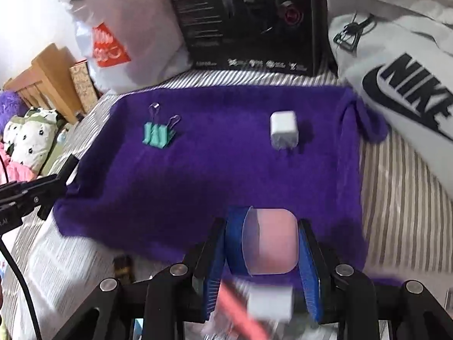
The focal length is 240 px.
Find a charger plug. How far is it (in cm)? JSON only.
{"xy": [283, 130], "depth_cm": 23.5}
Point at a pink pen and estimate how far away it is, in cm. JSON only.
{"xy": [245, 315], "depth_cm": 15.8}
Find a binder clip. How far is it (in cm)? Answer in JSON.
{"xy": [159, 133], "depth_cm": 27.7}
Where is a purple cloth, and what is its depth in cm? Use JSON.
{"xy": [218, 173], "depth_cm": 24.7}
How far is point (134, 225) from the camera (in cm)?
22.3
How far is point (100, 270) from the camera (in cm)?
20.1
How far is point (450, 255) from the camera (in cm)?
15.9
